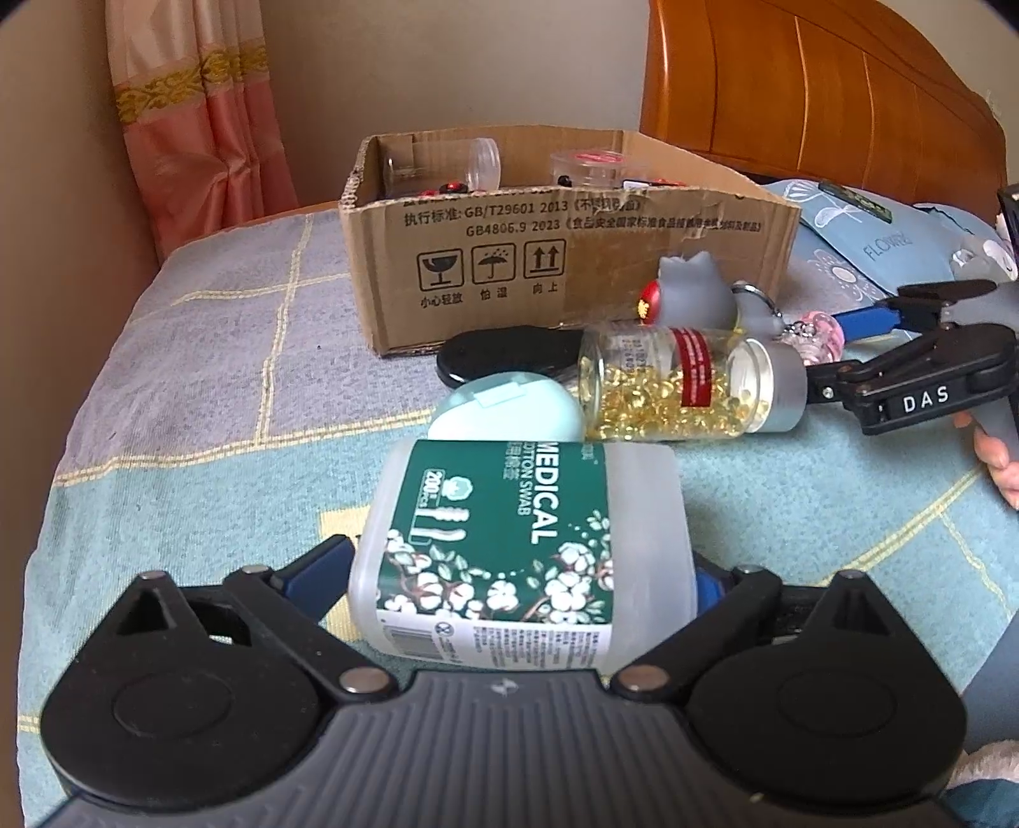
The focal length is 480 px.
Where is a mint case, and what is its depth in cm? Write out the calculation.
Pixel: (502, 406)
Opposite edges: (439, 405), (579, 407)
Size in pixels = √((579 − 439)² + (407 − 405)²) = 140 px
Real size ≈ 5.3 cm
Distance from the camera = focal length × real size / size in pixels = 480 × 5.3 / 140 = 18.2 cm
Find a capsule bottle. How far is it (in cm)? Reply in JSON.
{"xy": [688, 393], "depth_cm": 16.6}
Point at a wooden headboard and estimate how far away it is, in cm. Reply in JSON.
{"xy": [795, 81], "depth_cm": 65.4}
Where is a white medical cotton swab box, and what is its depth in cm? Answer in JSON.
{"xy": [522, 540], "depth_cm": 11.0}
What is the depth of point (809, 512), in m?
0.164
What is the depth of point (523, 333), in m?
0.225
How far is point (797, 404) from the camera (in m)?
0.170
